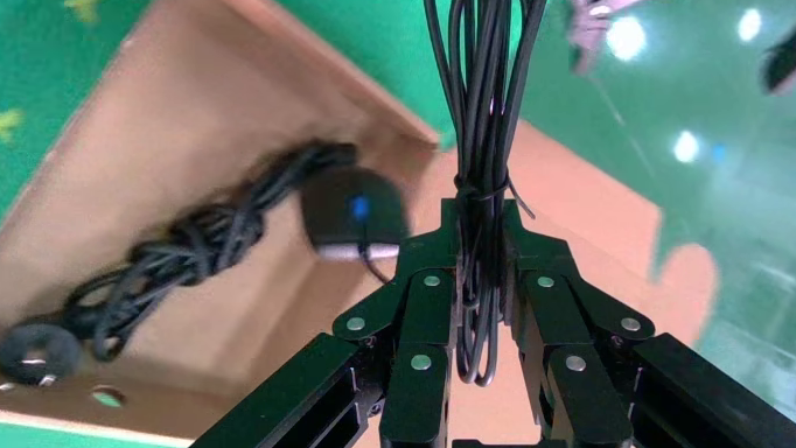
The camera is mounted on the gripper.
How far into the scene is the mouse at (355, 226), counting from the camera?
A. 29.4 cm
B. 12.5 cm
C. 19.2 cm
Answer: A
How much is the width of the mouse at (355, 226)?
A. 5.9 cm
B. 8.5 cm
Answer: A
